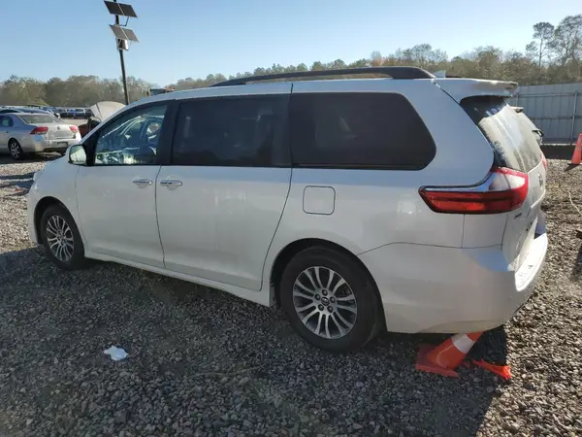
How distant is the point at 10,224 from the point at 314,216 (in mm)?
5789

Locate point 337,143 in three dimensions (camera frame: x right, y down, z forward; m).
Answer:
(0.30, -0.49, 2.91)

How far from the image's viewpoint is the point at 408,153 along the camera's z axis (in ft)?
8.70

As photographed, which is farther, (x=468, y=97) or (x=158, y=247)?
(x=158, y=247)

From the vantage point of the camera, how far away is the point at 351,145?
2.86 m

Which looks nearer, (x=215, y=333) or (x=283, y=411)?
(x=283, y=411)

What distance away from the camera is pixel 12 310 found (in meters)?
3.88

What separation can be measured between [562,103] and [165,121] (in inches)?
782

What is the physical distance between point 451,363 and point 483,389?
245 mm

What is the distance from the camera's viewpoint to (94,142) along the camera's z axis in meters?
4.24

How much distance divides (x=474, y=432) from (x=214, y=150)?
2499mm

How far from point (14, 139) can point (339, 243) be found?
1529 centimetres

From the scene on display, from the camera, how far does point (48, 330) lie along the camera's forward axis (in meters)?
3.51

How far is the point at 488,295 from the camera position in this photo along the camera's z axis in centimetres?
251

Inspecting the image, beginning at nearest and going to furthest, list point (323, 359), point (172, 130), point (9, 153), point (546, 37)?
point (323, 359) < point (172, 130) < point (9, 153) < point (546, 37)

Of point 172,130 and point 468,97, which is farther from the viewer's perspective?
point 172,130

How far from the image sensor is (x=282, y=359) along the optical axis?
3.07 meters

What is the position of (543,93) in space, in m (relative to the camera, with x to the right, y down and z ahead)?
(10.68, -5.27, 18.97)

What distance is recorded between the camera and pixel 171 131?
3.66 metres

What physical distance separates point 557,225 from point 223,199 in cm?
471

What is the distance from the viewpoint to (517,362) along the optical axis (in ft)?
9.67

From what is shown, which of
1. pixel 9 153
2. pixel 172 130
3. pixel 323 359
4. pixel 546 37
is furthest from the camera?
pixel 546 37

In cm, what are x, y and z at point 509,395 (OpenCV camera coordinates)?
(129, 104, 264)
